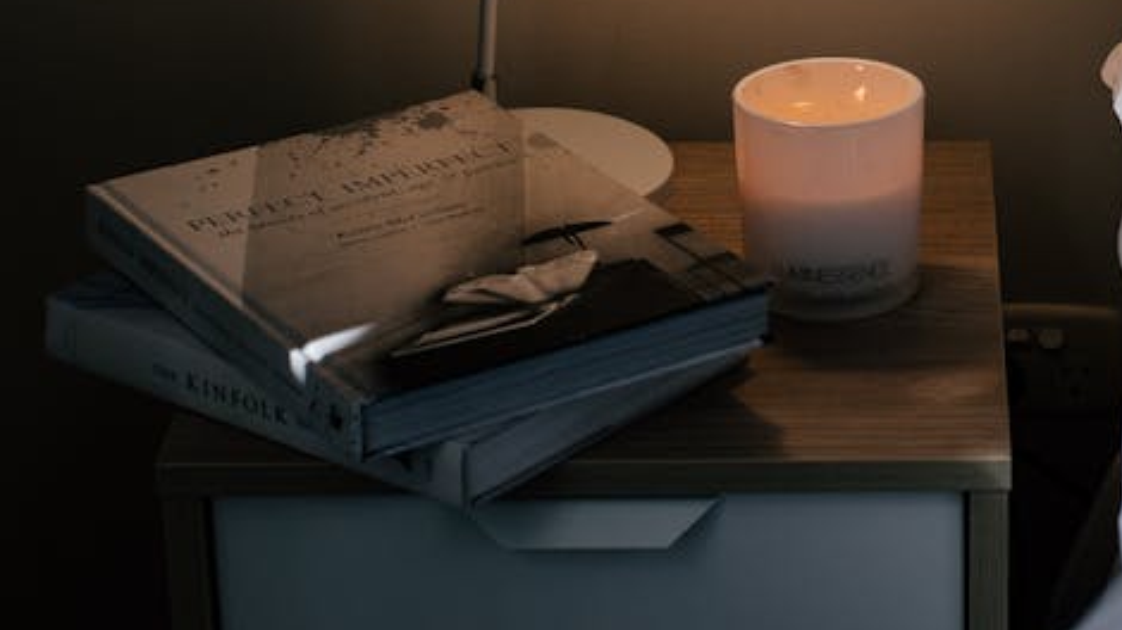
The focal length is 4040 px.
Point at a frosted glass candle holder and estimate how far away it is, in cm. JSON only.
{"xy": [831, 182], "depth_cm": 198.1}
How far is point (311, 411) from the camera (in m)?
1.853
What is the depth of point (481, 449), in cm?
185.1
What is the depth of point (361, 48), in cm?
230.3
